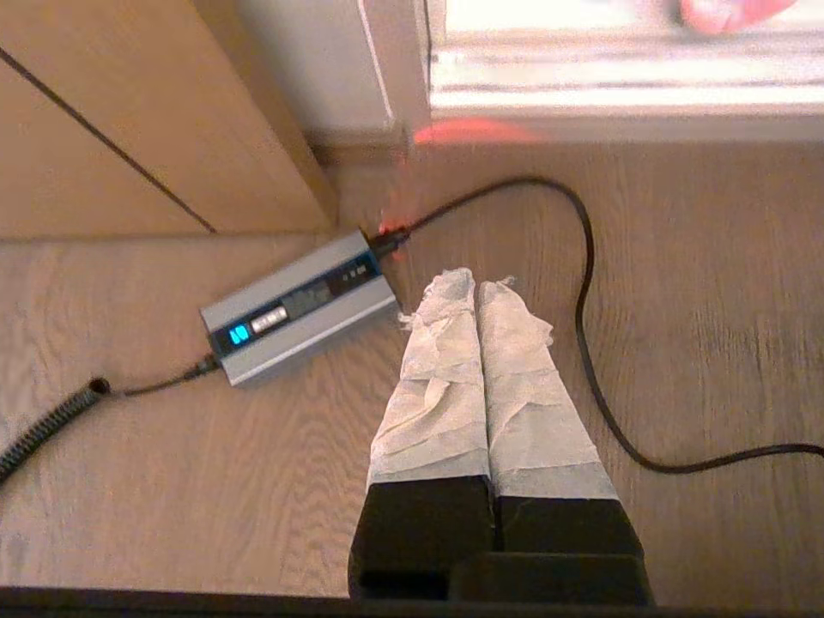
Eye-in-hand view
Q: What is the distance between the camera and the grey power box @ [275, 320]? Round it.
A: around 66 cm
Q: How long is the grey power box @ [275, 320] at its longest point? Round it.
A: around 22 cm
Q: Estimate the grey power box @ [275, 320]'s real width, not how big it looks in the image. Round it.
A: around 11 cm
